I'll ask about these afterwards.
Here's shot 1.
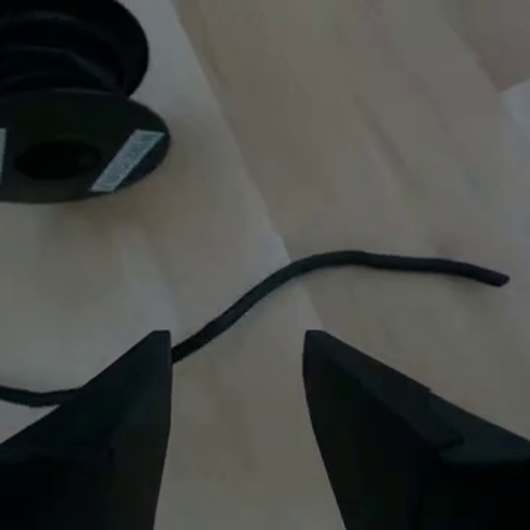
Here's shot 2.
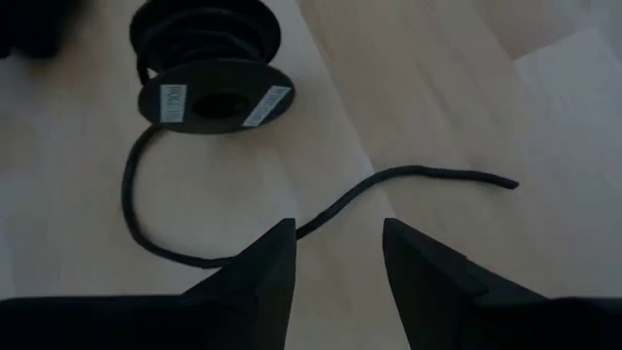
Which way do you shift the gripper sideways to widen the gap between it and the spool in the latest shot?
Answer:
Right.
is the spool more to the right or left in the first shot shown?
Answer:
Left.
